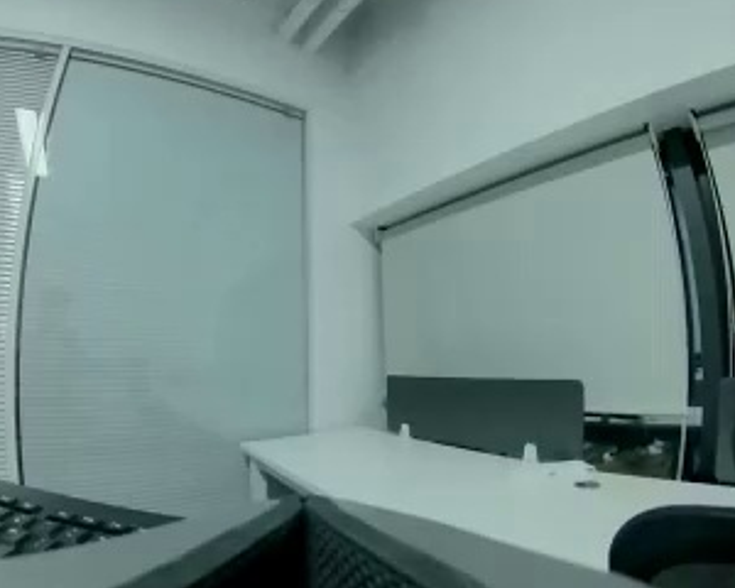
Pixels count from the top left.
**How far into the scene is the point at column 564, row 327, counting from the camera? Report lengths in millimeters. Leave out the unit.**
1236

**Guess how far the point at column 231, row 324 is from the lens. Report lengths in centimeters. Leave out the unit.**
146.0

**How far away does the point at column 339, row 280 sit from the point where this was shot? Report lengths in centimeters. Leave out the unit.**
182.5

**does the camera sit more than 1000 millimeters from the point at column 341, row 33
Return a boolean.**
true

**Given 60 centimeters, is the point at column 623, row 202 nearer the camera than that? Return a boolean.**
false

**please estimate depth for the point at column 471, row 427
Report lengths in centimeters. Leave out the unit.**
124.2

